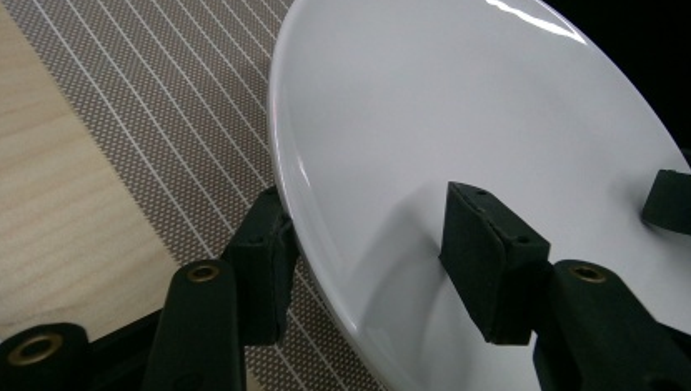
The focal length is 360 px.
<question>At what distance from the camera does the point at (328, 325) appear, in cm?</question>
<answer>The distance from the camera to the point at (328, 325) comes out to 15.5cm.</answer>
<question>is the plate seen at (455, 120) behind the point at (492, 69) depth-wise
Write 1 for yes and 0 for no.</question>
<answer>0</answer>
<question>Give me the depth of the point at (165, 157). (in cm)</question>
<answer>The estimated depth of the point at (165, 157) from the camera is 16.0cm.</answer>
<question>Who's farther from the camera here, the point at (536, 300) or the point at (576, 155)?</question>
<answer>In terms of distance to the camera, between the point at (536, 300) and the point at (576, 155) the larger belongs to the point at (576, 155).</answer>
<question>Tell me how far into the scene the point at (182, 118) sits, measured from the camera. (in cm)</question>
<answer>In camera coordinates, the point at (182, 118) has a depth of 17.2cm.</answer>
